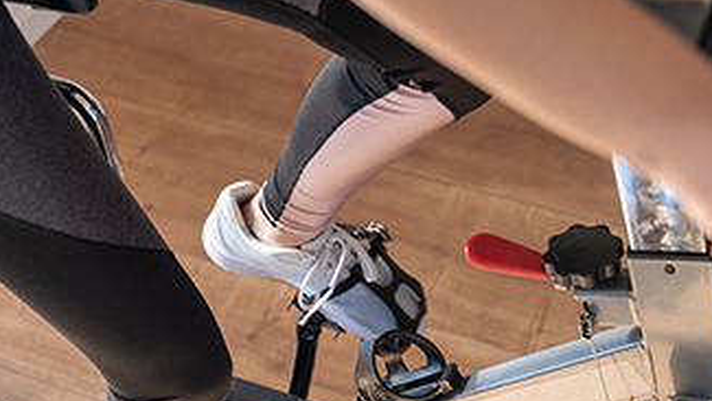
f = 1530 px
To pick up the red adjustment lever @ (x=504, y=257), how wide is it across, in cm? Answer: 2.8
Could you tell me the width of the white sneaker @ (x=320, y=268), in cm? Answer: 10.0
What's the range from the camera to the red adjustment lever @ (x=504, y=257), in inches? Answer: 52.3
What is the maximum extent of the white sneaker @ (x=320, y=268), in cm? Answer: 25.9
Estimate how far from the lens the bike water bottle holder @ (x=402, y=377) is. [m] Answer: 1.518
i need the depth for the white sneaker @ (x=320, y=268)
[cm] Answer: 161.2
